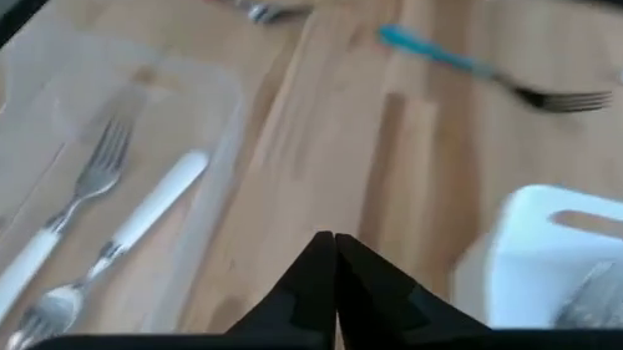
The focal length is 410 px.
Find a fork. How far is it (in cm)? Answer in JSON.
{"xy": [555, 102], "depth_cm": 36.4}
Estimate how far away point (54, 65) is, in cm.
32.5
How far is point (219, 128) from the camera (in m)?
0.311
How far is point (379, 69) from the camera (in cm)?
36.5
